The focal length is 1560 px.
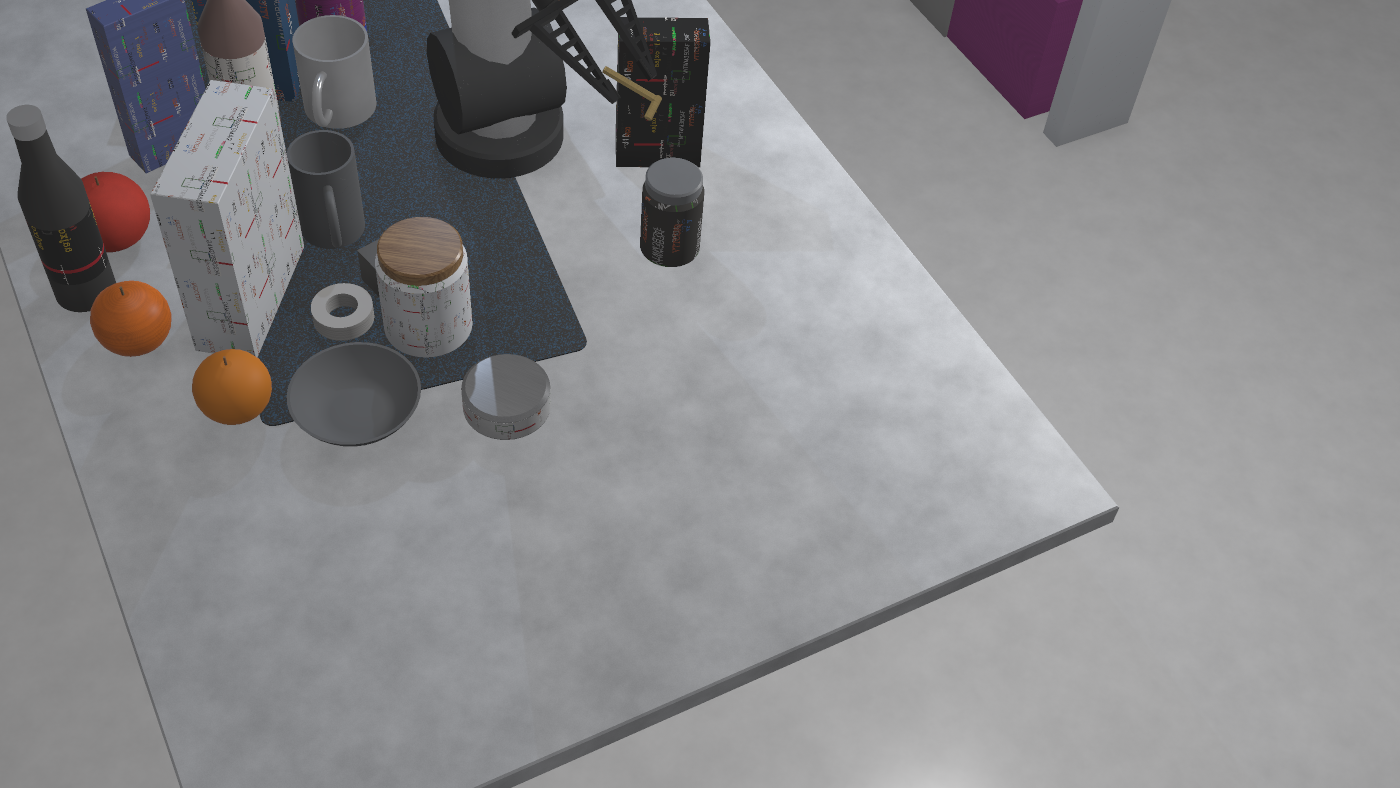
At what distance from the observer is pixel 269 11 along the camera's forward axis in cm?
168.5

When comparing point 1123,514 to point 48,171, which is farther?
point 1123,514

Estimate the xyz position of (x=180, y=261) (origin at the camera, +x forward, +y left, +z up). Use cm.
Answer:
(144.2, 47.9, 12.2)

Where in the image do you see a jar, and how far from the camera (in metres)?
(672, 212), 1.587 metres

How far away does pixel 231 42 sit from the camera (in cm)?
162.8

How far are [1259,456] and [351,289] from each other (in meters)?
1.749

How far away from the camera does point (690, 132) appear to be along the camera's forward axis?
1.715 meters

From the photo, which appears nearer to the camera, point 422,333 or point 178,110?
point 422,333

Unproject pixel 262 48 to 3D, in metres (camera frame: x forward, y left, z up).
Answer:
(1.662, 0.465, 0.367)

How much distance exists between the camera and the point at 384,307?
1519mm

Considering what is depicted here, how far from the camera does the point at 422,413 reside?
1514 millimetres

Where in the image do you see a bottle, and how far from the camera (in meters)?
[58, 215], 1.467 meters

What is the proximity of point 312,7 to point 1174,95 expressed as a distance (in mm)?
2132

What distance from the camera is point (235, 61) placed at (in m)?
1.646

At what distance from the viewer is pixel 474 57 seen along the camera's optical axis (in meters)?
1.632

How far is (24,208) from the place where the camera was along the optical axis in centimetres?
146.5

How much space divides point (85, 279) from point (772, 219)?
2.328ft

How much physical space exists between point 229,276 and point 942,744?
1.341 metres
